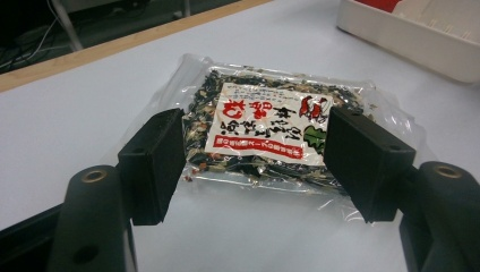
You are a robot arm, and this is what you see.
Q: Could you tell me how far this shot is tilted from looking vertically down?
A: 41 degrees
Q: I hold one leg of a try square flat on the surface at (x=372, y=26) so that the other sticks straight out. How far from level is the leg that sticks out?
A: 10 degrees
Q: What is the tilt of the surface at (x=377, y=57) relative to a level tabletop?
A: 0 degrees
